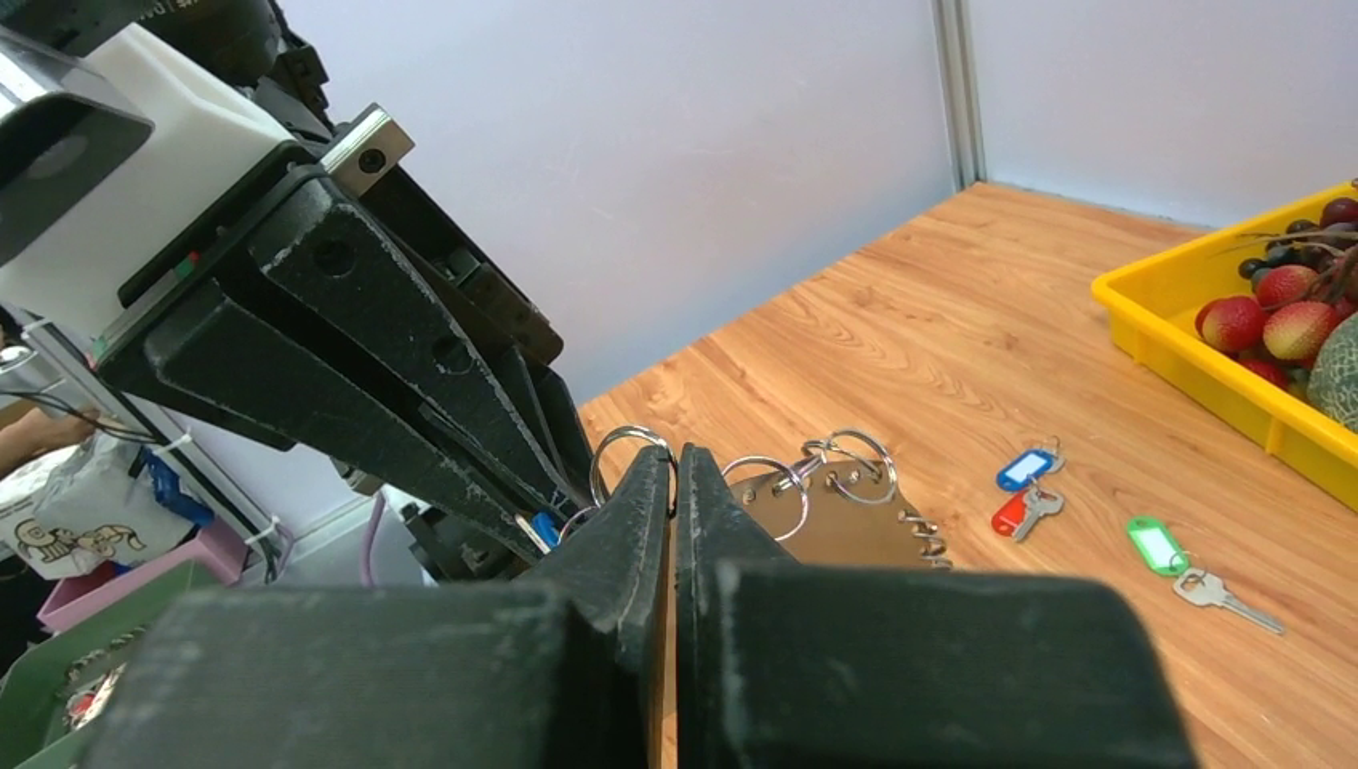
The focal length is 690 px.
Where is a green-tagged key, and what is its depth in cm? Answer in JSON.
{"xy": [1161, 553], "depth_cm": 43.6}
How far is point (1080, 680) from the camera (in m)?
0.031
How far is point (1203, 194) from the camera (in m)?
0.690
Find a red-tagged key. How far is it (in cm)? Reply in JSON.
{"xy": [1006, 519], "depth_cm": 49.6}
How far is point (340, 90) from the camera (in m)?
0.650
